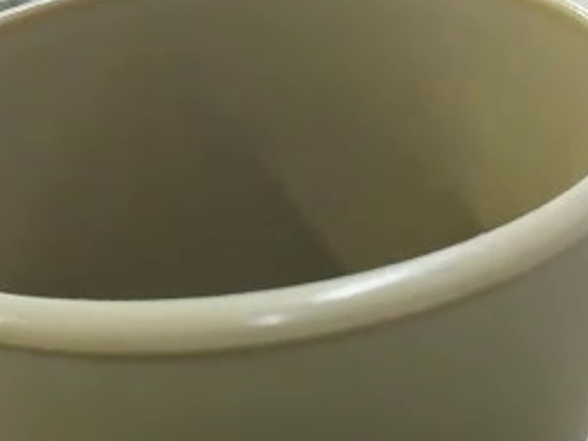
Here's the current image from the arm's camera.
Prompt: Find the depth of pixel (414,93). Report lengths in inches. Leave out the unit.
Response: 4.6

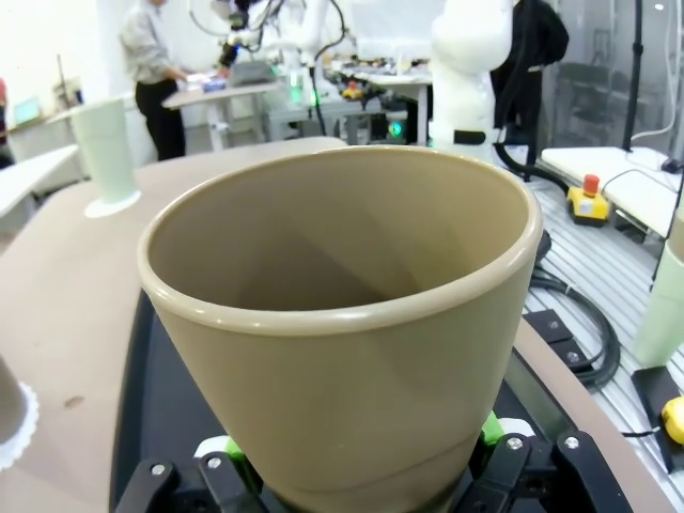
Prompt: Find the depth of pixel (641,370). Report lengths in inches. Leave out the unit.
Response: 14.7

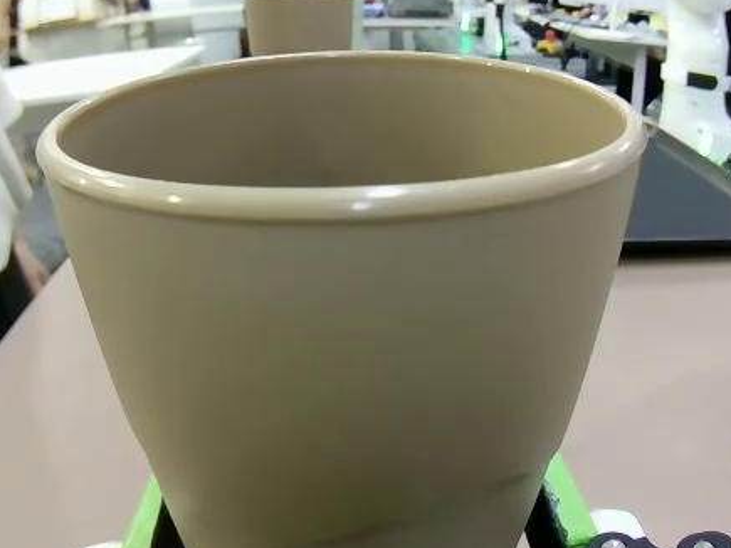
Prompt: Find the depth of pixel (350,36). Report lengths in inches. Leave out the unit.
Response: 17.8

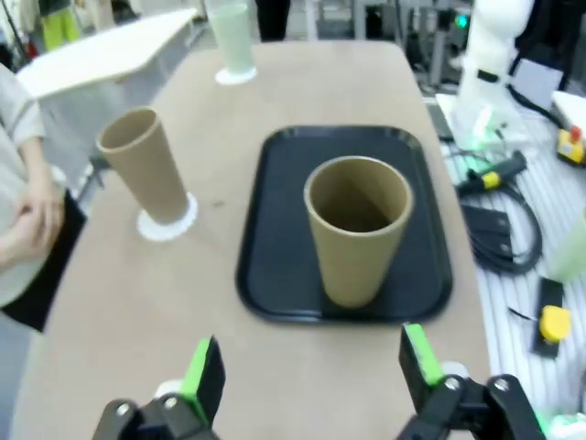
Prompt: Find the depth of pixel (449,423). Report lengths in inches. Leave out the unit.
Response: 2.9

